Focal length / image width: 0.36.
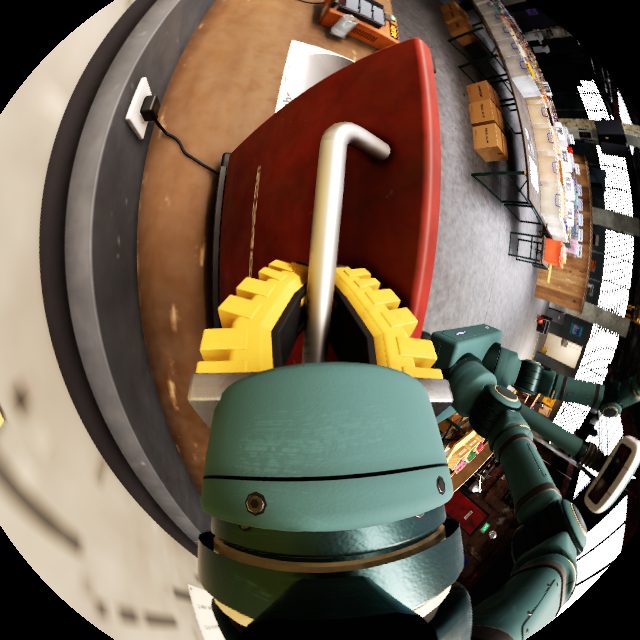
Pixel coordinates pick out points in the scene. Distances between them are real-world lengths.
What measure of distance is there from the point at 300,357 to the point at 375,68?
0.227 m

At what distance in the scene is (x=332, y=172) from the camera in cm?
8.0

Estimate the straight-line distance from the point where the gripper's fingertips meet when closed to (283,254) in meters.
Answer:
0.085

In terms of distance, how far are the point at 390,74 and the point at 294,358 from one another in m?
0.225

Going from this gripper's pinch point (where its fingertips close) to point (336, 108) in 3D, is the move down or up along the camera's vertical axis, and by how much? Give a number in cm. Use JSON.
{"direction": "up", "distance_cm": 14.0}

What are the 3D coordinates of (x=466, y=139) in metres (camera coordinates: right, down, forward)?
(1.678, -2.067, 1.656)

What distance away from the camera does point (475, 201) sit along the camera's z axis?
1.962 metres

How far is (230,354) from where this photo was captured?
6.6cm

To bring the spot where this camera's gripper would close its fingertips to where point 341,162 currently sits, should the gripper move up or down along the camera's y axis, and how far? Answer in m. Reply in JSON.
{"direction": "up", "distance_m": 0.055}

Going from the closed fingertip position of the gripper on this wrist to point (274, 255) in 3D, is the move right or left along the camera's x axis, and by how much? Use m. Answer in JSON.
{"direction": "left", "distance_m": 0.039}

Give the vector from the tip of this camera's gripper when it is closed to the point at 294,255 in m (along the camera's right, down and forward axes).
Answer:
(-0.018, -0.039, 0.055)

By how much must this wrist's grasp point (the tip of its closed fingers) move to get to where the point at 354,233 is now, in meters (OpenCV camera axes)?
(0.022, -0.039, 0.007)

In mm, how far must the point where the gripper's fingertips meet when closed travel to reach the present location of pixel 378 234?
47

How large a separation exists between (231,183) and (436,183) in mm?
295

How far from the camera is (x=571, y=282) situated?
305.9 cm

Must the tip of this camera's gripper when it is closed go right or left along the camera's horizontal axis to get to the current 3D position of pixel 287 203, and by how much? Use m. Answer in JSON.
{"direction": "left", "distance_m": 0.025}

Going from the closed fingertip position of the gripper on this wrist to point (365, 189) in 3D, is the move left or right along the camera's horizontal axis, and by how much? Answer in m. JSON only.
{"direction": "right", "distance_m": 0.027}

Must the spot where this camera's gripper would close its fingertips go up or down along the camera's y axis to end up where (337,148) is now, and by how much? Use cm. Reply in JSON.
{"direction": "up", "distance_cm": 6.0}

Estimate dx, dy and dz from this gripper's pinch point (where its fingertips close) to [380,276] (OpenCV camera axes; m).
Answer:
(0.033, -0.012, -0.002)

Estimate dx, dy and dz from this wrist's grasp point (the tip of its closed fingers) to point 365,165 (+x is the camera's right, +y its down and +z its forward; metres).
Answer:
(0.028, -0.078, -0.009)
